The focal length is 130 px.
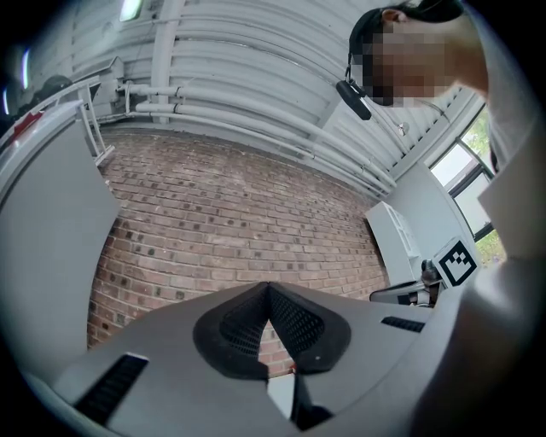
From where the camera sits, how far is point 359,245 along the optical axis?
44.10 inches

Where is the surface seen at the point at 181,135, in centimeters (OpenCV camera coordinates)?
(-91.3, -84.1, 100.1)

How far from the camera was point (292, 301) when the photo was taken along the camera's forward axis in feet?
0.25

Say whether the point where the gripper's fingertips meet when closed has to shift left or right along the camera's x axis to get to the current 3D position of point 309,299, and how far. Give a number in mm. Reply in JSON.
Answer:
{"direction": "right", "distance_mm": 17}

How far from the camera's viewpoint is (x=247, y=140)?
1.29 meters

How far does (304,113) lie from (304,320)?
1.90m

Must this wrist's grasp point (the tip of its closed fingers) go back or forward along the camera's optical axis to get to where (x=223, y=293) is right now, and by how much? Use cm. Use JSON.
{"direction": "back", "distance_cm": 2.4}

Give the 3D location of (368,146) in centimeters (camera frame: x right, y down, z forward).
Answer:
(158.4, -118.9, 165.7)

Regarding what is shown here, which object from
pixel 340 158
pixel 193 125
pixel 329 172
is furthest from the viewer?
pixel 329 172

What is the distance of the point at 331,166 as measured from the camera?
152.3cm

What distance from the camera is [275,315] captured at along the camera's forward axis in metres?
0.09

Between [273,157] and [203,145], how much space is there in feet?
2.40

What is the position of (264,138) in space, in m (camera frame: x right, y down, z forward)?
(-0.080, -0.815, 1.185)

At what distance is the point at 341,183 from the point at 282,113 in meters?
1.28

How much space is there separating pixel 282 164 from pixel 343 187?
982mm

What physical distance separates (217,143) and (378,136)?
92.41 inches

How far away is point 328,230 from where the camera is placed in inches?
41.21

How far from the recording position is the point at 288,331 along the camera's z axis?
77mm

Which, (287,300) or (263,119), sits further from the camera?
(263,119)

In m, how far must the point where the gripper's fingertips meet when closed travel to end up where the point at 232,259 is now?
0.59

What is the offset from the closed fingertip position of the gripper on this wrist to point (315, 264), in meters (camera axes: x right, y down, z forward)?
(0.283, 0.254, 0.701)

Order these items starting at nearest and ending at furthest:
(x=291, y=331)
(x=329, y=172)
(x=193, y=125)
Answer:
(x=291, y=331) < (x=193, y=125) < (x=329, y=172)

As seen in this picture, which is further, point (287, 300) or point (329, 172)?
point (329, 172)

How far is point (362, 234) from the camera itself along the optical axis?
4.072 ft

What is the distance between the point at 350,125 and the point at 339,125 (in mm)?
171

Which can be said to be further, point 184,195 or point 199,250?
point 184,195

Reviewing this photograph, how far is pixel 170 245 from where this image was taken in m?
0.54
